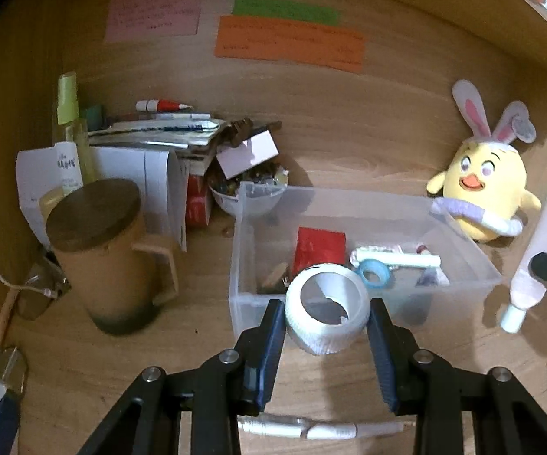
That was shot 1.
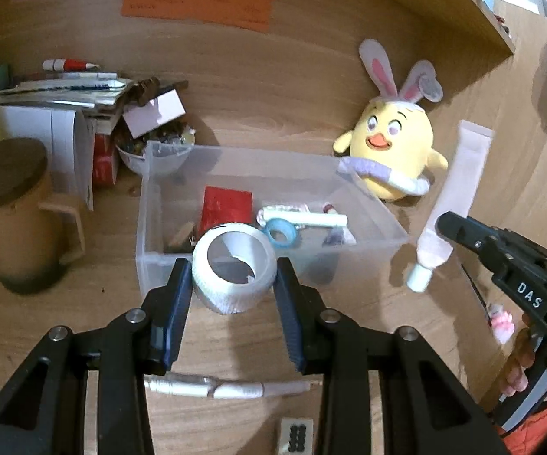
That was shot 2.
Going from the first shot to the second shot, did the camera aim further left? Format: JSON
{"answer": "no"}
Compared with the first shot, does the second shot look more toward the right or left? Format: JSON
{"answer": "right"}
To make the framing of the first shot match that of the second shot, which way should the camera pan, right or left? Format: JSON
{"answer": "right"}
